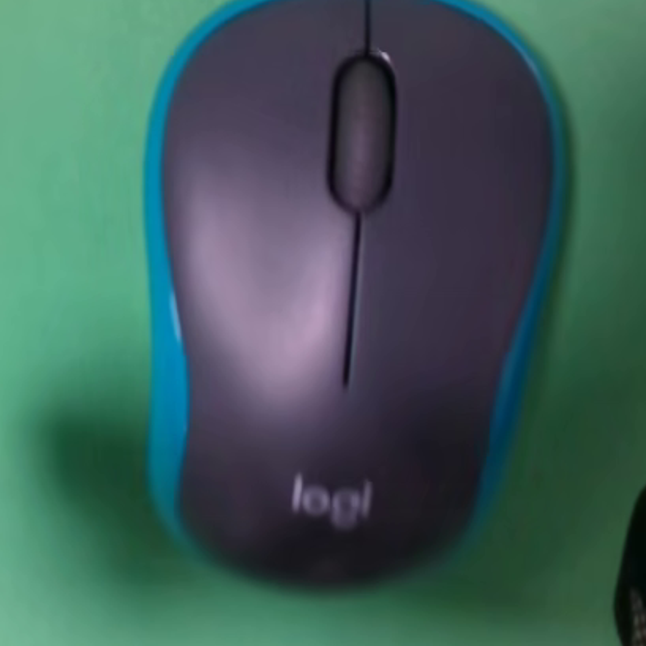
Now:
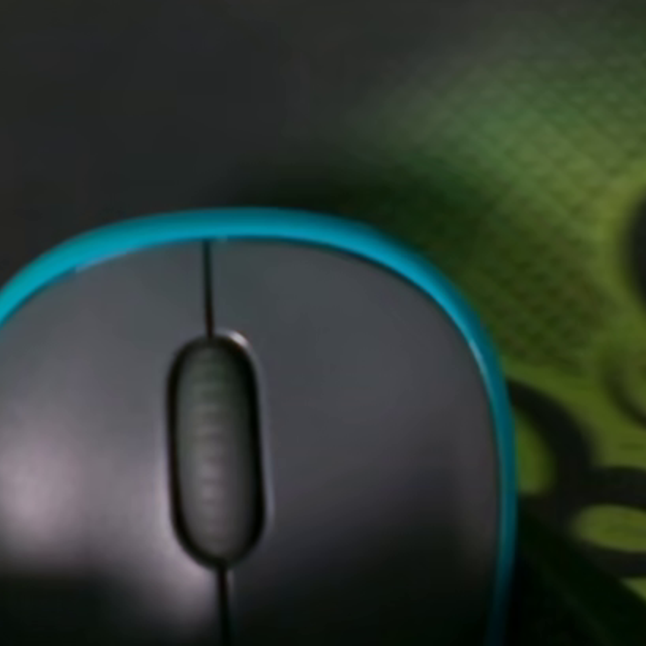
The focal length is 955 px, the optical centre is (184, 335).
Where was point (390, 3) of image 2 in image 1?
out of view
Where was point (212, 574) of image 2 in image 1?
moved
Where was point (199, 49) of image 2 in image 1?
out of view
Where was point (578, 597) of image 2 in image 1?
on the gripper
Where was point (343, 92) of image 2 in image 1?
out of view
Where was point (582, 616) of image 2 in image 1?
on the gripper
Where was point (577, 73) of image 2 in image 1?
out of view
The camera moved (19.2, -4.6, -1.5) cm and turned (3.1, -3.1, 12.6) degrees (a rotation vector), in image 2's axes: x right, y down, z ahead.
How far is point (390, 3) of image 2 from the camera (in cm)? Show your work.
Same point in image 1: out of view, so can't triangulate
Depth ≈ 14.1 cm
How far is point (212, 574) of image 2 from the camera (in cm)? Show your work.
Same point in image 1: it moved, so can't triangulate
Depth ≈ 8.7 cm
